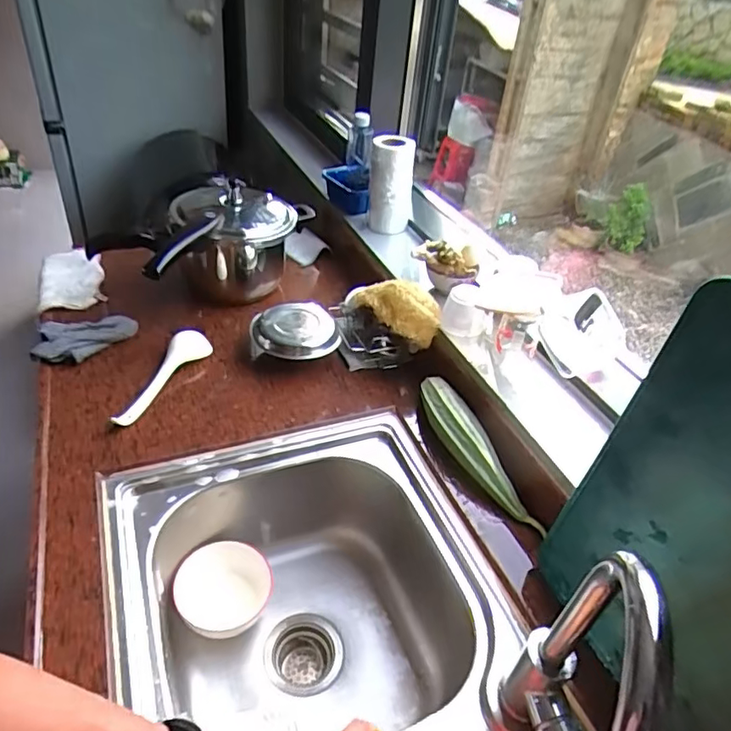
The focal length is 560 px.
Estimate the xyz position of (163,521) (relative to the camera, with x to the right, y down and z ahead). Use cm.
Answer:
(-25.8, 20.0, 71.1)

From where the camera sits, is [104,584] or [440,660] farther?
[440,660]

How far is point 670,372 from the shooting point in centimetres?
49.7

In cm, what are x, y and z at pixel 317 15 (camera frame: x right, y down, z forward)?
(-15.5, -112.8, 179.5)

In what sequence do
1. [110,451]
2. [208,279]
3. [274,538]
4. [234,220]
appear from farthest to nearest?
[208,279]
[234,220]
[274,538]
[110,451]

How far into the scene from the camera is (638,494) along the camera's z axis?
1.782 ft

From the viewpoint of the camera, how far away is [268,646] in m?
0.749

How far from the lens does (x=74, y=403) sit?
814 mm

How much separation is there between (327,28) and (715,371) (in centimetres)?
168.9

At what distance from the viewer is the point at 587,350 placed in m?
0.769

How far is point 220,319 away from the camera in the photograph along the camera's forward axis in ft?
3.344

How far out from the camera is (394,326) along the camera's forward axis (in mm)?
902

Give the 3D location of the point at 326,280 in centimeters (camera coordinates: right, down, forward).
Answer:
(-8.2, -18.2, 119.0)

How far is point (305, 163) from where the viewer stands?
6.443 feet

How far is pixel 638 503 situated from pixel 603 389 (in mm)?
290

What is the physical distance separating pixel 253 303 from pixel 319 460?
39.3 cm

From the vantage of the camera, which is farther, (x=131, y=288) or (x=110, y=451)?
(x=131, y=288)

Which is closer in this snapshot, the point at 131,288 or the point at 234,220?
the point at 234,220

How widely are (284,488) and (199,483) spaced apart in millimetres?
128

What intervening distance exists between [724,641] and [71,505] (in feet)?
2.314

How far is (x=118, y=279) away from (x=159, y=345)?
305mm

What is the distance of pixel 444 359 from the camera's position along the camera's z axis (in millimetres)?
874

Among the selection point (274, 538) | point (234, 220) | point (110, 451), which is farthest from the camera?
point (234, 220)
